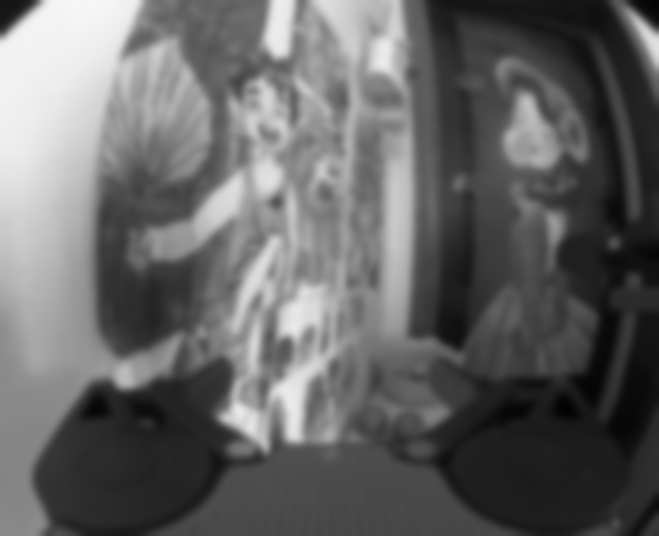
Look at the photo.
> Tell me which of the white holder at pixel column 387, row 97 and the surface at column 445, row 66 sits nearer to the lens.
The white holder at pixel column 387, row 97.
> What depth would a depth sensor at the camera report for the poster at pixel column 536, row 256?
904 millimetres.
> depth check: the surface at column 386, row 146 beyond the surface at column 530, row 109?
No.
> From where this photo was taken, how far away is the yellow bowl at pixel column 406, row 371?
623 millimetres.
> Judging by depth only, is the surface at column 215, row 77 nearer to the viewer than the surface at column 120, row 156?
No.
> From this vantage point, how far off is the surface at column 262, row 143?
247 millimetres.
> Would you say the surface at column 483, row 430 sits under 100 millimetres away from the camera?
Yes.
